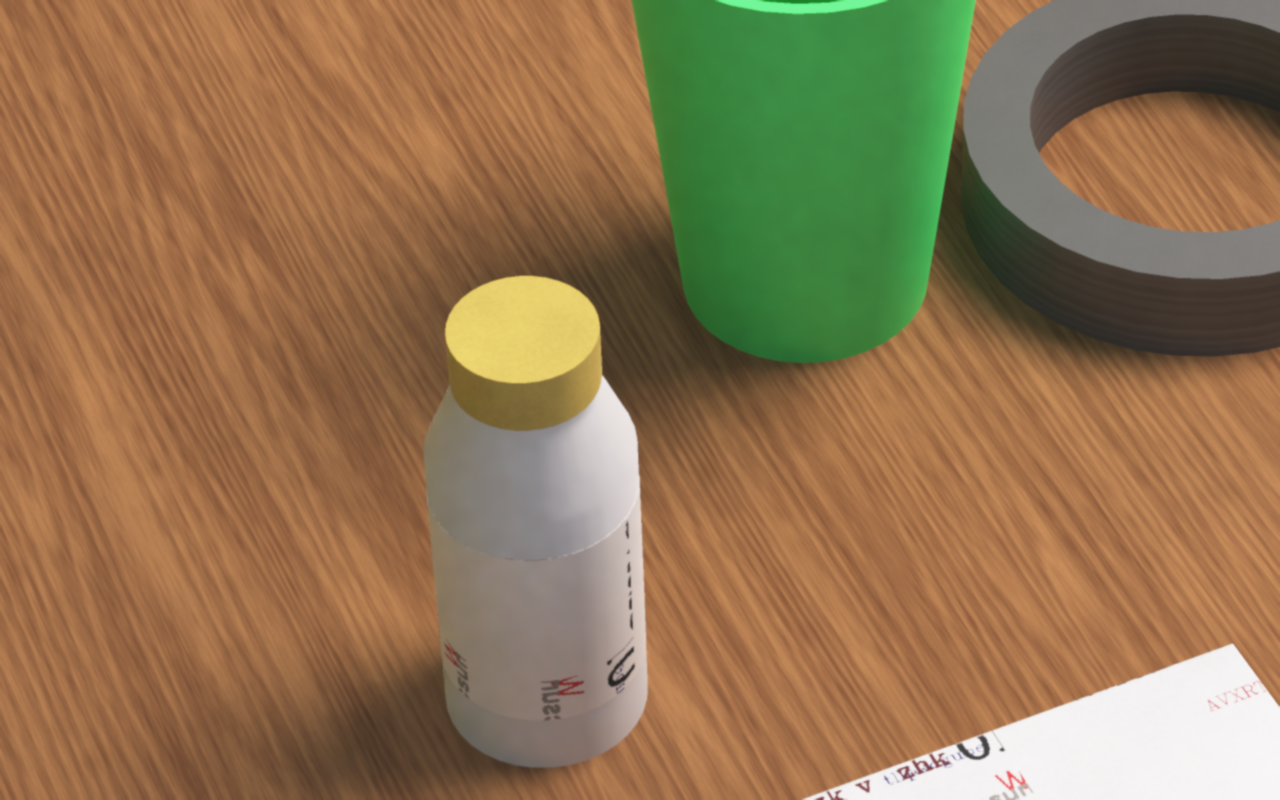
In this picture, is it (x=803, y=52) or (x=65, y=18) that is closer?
(x=803, y=52)

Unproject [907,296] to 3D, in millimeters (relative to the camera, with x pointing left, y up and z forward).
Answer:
(-60, 23, 1006)

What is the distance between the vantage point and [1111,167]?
1051mm

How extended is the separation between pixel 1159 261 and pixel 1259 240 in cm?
2.4

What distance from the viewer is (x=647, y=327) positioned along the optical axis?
1.017 meters

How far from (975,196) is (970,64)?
66 mm

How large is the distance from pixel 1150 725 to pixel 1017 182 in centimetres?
20.7

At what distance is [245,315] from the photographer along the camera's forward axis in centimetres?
102.4

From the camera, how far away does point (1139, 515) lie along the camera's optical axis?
97.1 cm

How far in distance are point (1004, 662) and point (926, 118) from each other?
0.119 metres

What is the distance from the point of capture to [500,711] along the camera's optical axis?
0.915m

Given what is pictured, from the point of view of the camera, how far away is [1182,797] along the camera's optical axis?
2.708 feet

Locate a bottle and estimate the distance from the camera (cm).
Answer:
[535, 530], 87.4 cm

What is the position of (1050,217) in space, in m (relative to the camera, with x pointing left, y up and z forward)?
(-0.092, 0.041, 1.004)

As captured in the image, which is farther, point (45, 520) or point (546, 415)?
point (45, 520)

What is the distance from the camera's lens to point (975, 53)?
3.550ft

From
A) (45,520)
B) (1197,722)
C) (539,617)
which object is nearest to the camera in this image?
(1197,722)

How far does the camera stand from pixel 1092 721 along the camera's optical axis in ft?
2.754
